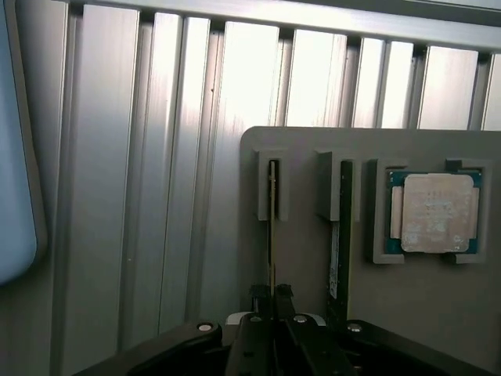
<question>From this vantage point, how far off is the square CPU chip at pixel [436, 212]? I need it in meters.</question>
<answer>0.165</answer>
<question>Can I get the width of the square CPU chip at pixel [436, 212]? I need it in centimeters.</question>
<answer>4.9</answer>
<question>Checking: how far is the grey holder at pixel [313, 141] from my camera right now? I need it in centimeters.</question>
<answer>17.6</answer>
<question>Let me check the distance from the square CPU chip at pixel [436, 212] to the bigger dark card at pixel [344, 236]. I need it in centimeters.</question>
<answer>5.5</answer>
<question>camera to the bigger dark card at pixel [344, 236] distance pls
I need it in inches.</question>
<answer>6.1</answer>
